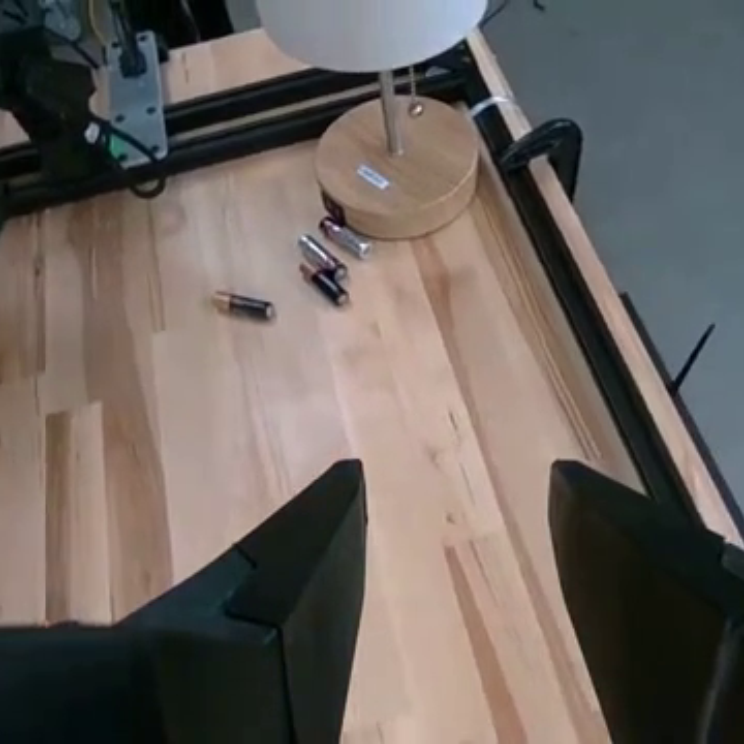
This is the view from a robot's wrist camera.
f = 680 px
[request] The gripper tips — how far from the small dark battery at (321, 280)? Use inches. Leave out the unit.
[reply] 17.7
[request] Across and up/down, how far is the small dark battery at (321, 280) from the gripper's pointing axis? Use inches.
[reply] left: 3.1; down: 2.5
